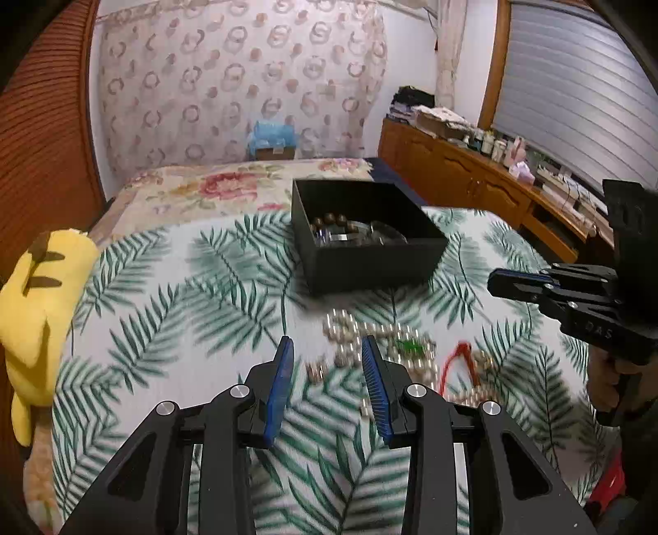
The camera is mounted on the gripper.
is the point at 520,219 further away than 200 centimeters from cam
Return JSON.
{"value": false}
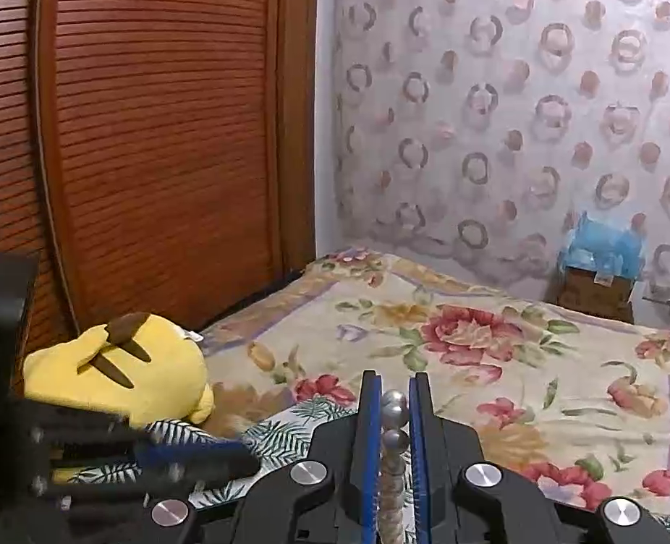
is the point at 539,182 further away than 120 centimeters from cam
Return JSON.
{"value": true}
